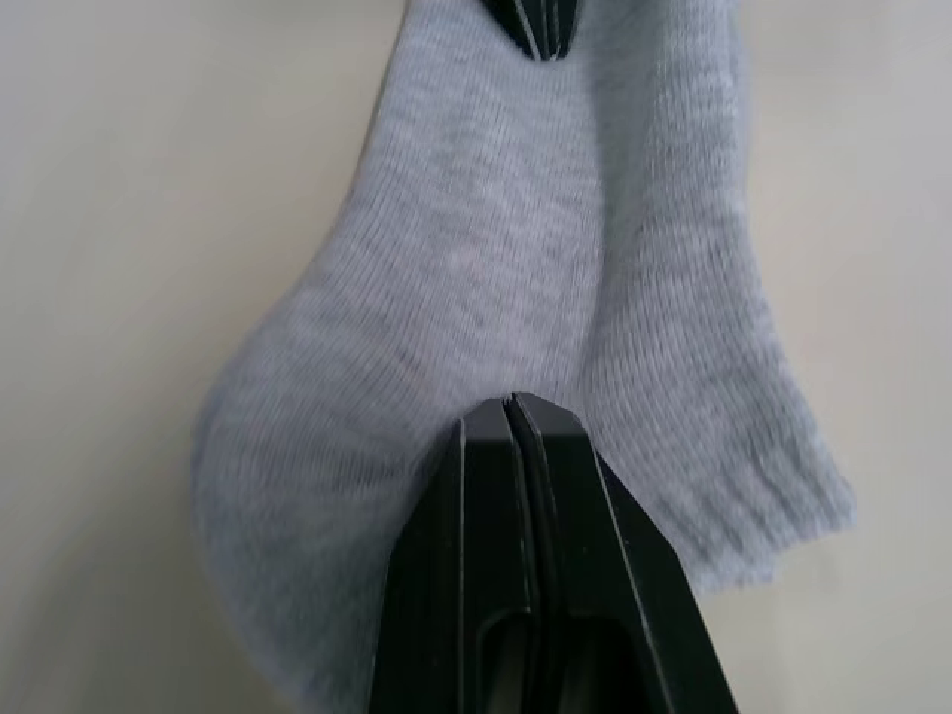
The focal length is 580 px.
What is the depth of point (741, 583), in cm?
8.1
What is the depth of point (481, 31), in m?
0.127
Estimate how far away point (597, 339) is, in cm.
9.8
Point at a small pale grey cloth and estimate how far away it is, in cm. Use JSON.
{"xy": [540, 237], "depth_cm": 10.9}
